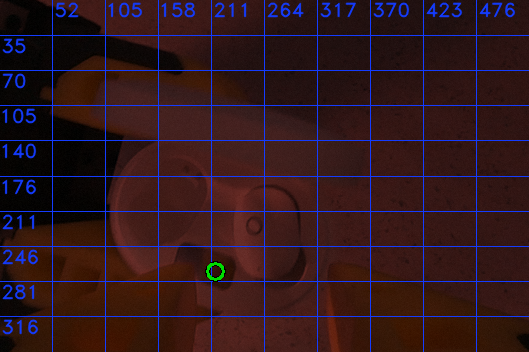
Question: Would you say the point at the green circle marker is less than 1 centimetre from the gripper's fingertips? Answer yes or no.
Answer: no

